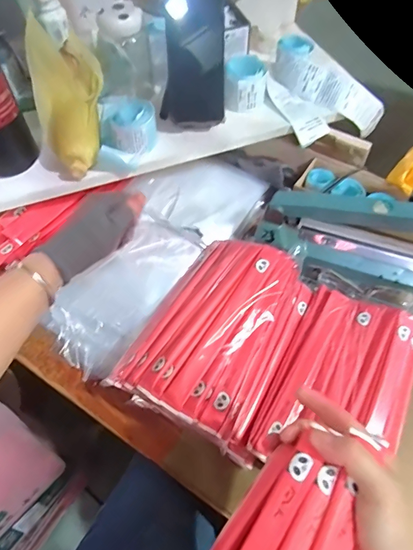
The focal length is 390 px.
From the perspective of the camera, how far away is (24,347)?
1.742ft

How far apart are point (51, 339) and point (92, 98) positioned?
335 millimetres

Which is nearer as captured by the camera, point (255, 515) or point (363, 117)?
point (255, 515)

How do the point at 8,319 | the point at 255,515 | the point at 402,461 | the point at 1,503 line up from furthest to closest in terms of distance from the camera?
the point at 1,503
the point at 402,461
the point at 8,319
the point at 255,515

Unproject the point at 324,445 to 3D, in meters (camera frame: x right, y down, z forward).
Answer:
(0.086, 0.124, 0.283)

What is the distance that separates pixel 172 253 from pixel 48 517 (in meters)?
0.596

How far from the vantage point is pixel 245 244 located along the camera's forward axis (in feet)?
1.695

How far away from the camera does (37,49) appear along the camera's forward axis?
510 millimetres

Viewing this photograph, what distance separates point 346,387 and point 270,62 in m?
0.552

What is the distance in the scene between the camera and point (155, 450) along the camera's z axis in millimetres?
460

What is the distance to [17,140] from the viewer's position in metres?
0.547

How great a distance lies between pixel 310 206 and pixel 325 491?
1.113 feet

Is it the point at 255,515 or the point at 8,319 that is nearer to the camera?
the point at 255,515

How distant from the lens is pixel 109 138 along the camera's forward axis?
55.1 centimetres

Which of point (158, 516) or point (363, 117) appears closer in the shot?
point (158, 516)

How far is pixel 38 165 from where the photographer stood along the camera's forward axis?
0.546 meters

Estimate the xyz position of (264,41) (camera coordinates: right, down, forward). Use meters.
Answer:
(0.099, -0.402, 0.670)

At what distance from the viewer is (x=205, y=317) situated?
0.463 meters

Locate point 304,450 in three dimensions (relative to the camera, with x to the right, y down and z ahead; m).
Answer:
(0.074, 0.131, 0.291)

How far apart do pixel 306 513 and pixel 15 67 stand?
71.7 cm

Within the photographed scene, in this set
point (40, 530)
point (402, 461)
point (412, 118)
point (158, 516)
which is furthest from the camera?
point (412, 118)

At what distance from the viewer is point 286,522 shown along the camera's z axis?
26.6 centimetres

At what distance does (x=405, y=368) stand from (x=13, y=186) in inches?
22.09
